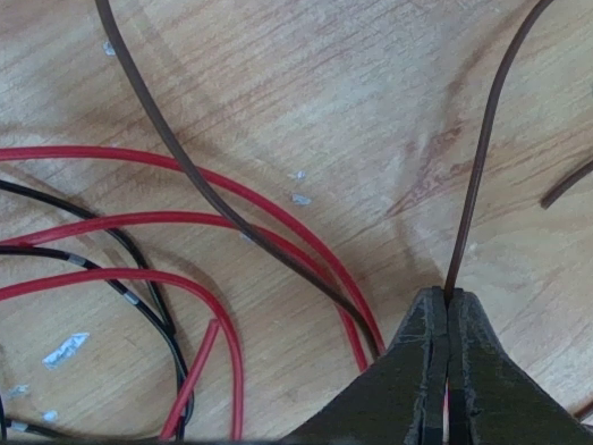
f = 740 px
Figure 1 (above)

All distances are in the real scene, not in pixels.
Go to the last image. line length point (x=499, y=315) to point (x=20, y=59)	102 mm
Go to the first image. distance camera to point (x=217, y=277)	141 mm
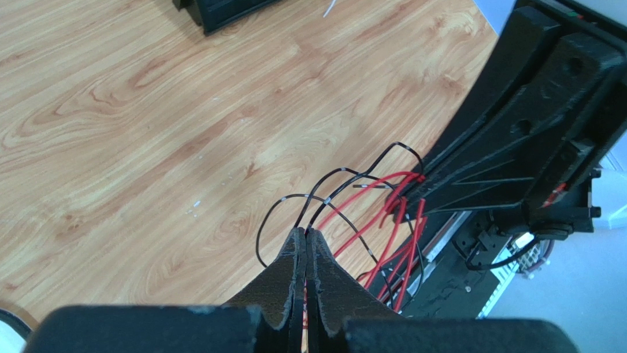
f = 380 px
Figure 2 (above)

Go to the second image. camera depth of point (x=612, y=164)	706 mm
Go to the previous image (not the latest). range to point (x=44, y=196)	129 mm
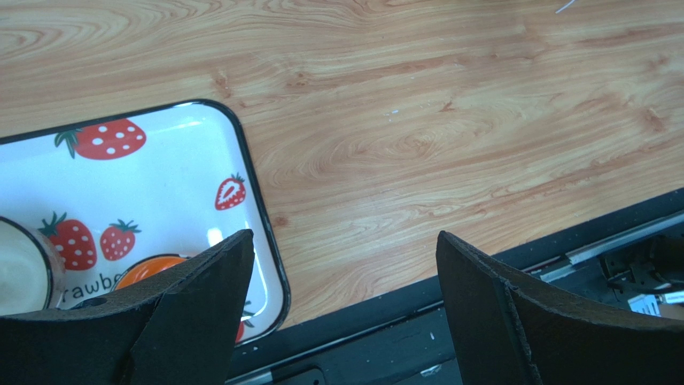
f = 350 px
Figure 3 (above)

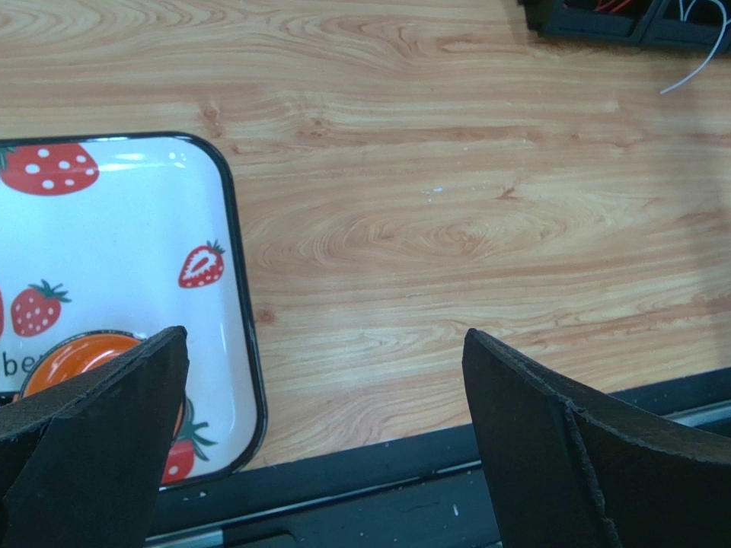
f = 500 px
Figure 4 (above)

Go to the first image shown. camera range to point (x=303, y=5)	127 mm
